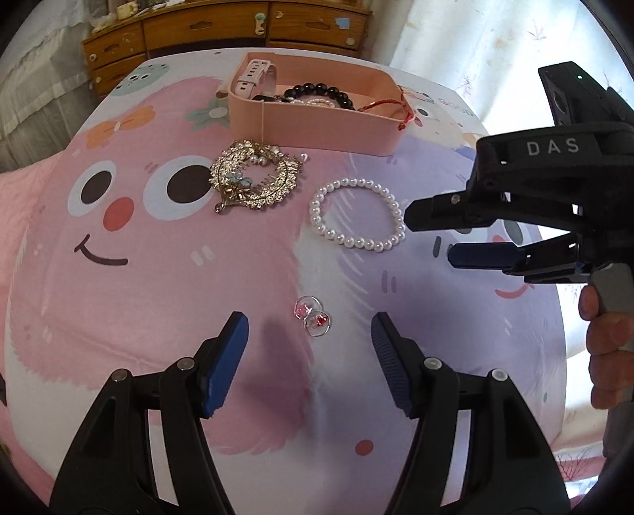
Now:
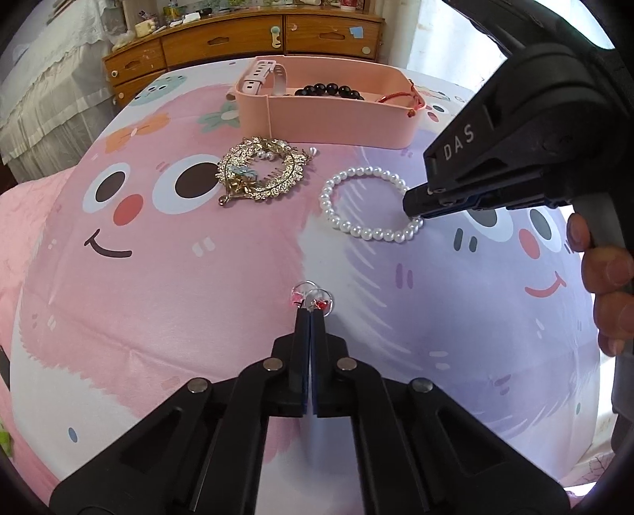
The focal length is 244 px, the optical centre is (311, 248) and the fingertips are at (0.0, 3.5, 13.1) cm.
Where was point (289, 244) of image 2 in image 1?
[285, 253]
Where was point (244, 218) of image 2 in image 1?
[240, 226]
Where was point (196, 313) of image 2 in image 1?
[201, 322]
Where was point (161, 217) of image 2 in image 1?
[155, 223]
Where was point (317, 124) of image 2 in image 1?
[309, 131]
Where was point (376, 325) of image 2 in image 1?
[366, 326]
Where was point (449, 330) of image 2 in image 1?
[428, 329]
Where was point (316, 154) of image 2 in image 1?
[307, 160]
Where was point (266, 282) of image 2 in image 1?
[266, 291]
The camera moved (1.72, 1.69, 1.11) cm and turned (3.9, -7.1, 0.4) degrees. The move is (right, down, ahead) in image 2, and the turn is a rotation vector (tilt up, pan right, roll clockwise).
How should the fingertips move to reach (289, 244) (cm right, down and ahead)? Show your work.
Match in image 1: (285, 253)
Lens distortion: small
Without the rotation = (285, 253) rotated by (-3.9, 7.1, -0.4) degrees = (315, 270)
Shift in x = 315 - 289 = 26 px
Pixels from centre = 315 - 311 = 4 px
Depth = (focal length * move right - pixels from centre * move ahead) / shift = (244 * 1.72 - 4 * 1.11) / 26 = (419.68 - 4.44) / 26 = 415.24 / 26 = 16.0 cm
Right of the camera = (x - centre x) * depth / focal length = (289 - 311) * 16.0 / 244 = -1.4 cm
Down from the camera = (y - centre y) * depth / focal length = (244 - 248) * 16.0 / 244 = -0.3 cm
From the fingertips = (right, down, depth) - fingertips = (-1.4, -0.3, 16.0) - (0.0, 3.5, 13.1) = (-1.4, -3.8, 2.9) cm
Between the fingers? no
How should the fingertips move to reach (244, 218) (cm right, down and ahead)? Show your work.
Match in image 1: (240, 226)
Lens distortion: small
Without the rotation = (240, 226) rotated by (-3.9, 7.1, -0.4) degrees = (272, 243)
Shift in x = 272 - 244 = 28 px
Pixels from centre = 272 - 311 = -39 px
Depth = (focal length * move right - pixels from centre * move ahead) / shift = (244 * 1.72 - (-39) * 1.11) / 28 = (419.68 - (-43.29)) / 28 = 462.97 / 28 = 16.5 cm
Right of the camera = (x - centre x) * depth / focal length = (244 - 311) * 16.5 / 244 = -4.5 cm
Down from the camera = (y - centre y) * depth / focal length = (218 - 248) * 16.5 / 244 = -2.0 cm
From the fingertips = (right, down, depth) - fingertips = (-4.5, -2.0, 16.5) - (0.0, 3.5, 13.1) = (-4.5, -5.5, 3.4) cm
Between the fingers? no
